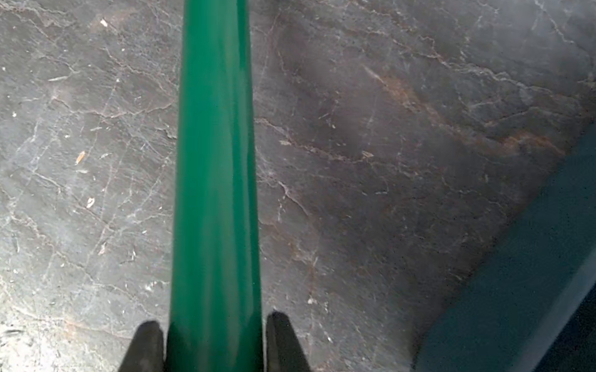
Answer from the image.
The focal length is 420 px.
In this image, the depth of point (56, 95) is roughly 188 millimeters.
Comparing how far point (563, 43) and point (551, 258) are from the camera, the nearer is point (551, 258).
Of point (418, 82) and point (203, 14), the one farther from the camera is point (418, 82).
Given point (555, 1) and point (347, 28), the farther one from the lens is point (555, 1).
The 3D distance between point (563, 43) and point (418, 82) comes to 103 millimeters.
